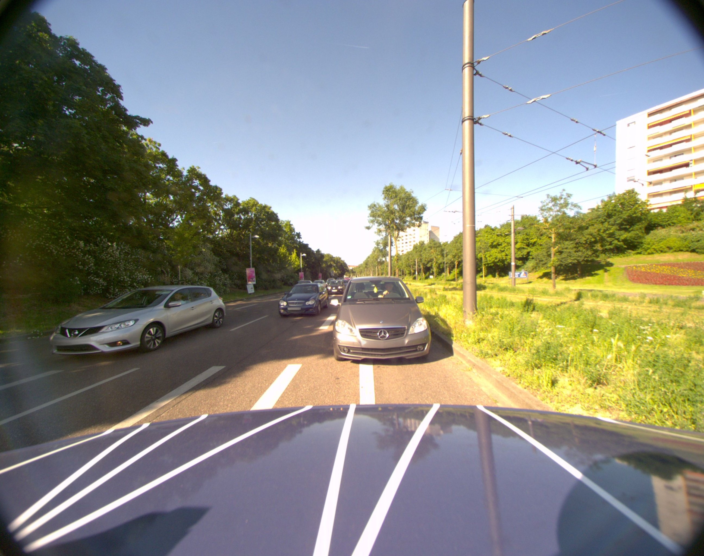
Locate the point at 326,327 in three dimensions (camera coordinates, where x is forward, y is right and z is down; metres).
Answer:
(8.65, -0.94, 1.62)

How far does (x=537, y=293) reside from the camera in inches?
673

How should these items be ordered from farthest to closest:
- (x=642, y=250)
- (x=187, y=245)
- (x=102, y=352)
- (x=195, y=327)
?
1. (x=642, y=250)
2. (x=187, y=245)
3. (x=195, y=327)
4. (x=102, y=352)

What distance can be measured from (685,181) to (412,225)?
265 feet

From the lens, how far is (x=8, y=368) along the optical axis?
5.30m

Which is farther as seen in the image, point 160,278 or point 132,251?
point 160,278

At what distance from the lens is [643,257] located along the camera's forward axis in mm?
34140

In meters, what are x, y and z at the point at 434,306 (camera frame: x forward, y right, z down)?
(10.69, 3.52, 1.09)

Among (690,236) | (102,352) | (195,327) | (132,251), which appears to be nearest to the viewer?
(102,352)

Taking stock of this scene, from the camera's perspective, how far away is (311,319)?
34.0ft

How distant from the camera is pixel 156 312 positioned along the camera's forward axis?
6.06 metres

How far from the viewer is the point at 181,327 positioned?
672 centimetres

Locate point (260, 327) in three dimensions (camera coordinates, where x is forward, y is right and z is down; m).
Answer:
(9.02, -3.41, 1.68)

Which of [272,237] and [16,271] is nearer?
[16,271]

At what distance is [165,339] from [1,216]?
29.0ft

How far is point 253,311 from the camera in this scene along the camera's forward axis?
13.6 meters

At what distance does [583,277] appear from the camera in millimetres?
34032

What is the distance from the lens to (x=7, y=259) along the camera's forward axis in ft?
35.8

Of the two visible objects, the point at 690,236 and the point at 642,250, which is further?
the point at 642,250

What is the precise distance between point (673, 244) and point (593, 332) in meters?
46.2

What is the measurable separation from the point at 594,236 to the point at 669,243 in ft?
36.8

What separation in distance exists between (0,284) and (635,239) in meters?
60.2

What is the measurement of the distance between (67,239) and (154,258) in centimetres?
576
